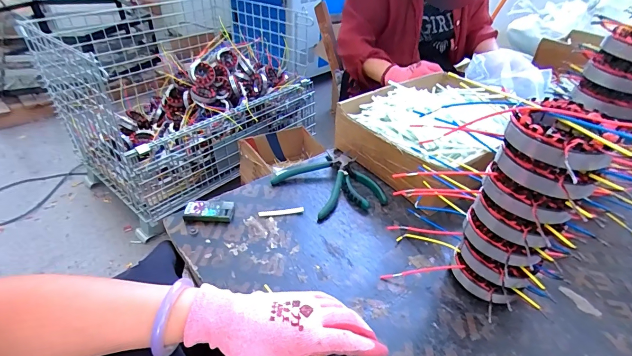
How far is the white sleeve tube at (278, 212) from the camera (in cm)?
51.9
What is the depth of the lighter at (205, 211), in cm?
50.5
